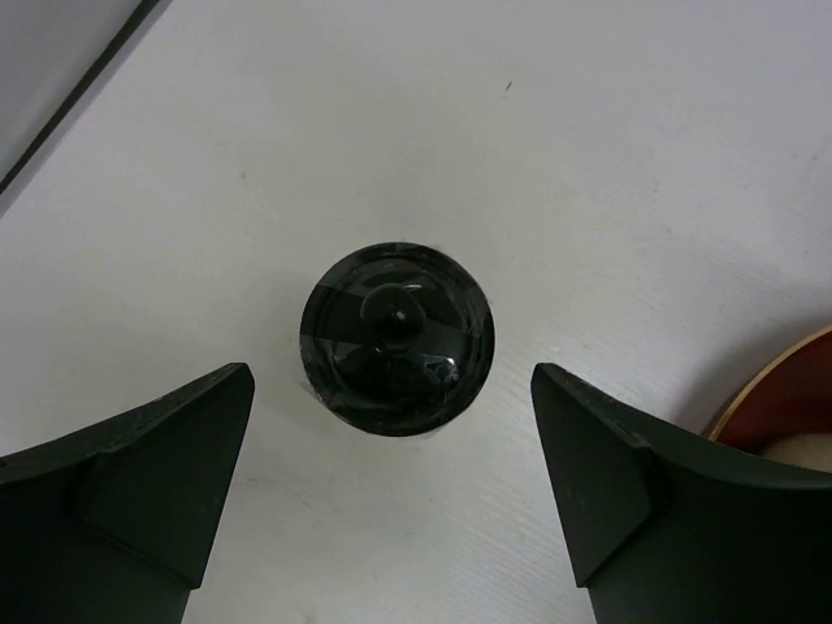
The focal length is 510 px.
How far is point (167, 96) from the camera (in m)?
0.294
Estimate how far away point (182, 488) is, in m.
0.107
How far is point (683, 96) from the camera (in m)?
0.294
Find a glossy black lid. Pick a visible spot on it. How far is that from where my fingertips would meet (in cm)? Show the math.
Where the fingertips would meet: at (390, 375), depth ~ 14.9 cm
Glossy black lid: at (397, 325), depth ~ 15.3 cm
Ahead = object depth - fingertip depth = 15.3 - 14.9 = 0.4 cm
Right of the fingertips ~ 0.2 cm
Down from the fingertips ~ -1.5 cm
Distance = sqrt(ahead**2 + right**2 + down**2) = sqrt(0.4**2 + 0.2**2 + (-1.5)**2) = 1.6 cm
